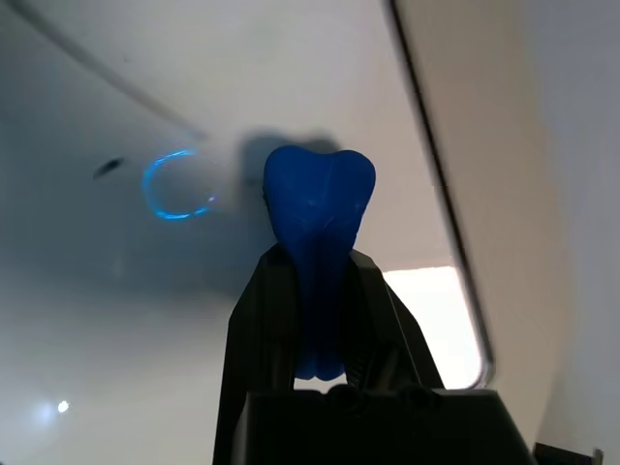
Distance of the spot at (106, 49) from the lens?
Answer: 12.6 centimetres
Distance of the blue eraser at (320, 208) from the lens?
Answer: 12.0 centimetres
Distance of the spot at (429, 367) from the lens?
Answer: 8.4 centimetres
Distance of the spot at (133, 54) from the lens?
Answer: 12.9 centimetres
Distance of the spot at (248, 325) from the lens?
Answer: 8.8 centimetres
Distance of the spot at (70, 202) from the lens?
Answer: 13.0 centimetres
